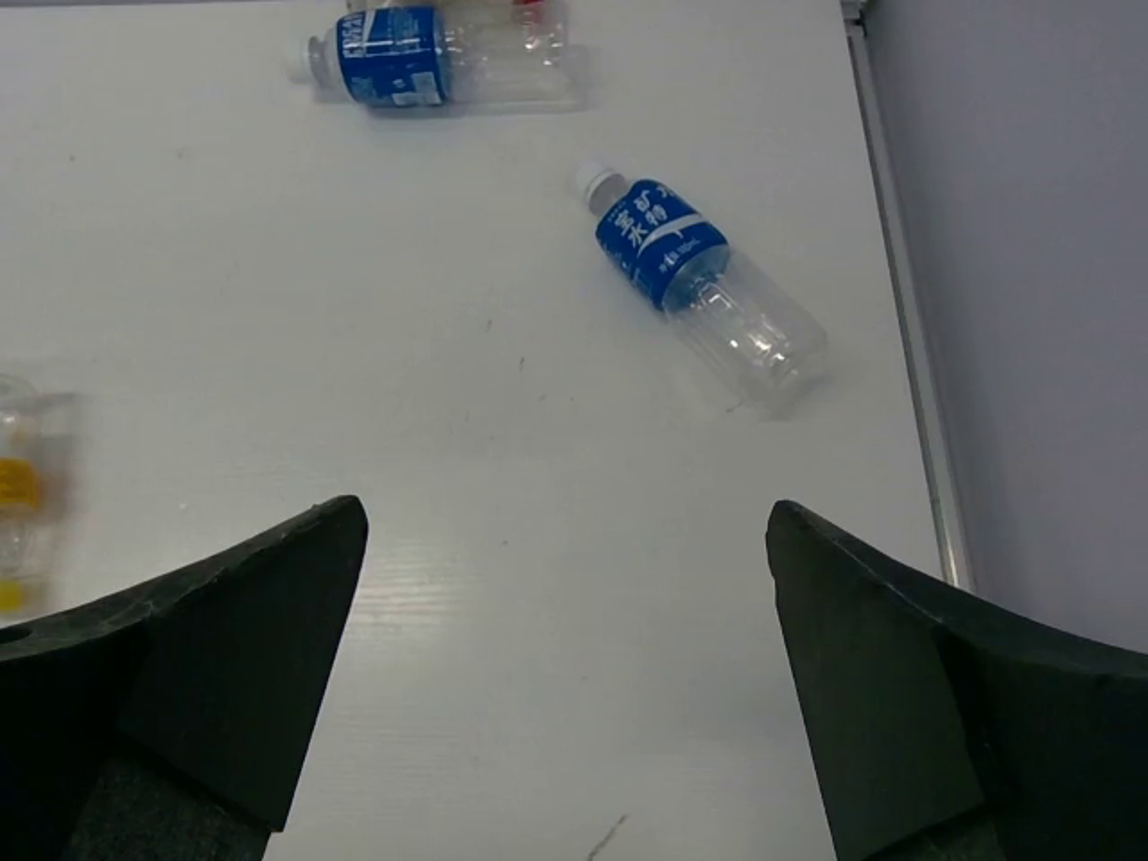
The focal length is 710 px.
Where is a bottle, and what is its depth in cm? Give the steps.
Position in the image: (756, 336)
Edges: (590, 161), (805, 388)
Size in pixels = sqrt((805 - 590)^2 + (388 - 161)^2) = 313 px
Actual size ≈ 22.2 cm
Depth = focal length * actual size / size in pixels = 710 * 22.2 / 313 = 50.4 cm
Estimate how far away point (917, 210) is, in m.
0.52
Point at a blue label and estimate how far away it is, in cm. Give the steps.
Position in the image: (391, 58)
Edges: (340, 60), (446, 54)
Size in pixels = sqrt((446 - 340)^2 + (60 - 54)^2) = 106 px
Actual size ≈ 7.3 cm
Depth = focal length * actual size / size in pixels = 710 * 7.3 / 106 = 48.9 cm
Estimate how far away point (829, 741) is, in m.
0.11
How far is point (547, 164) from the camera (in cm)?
52.4
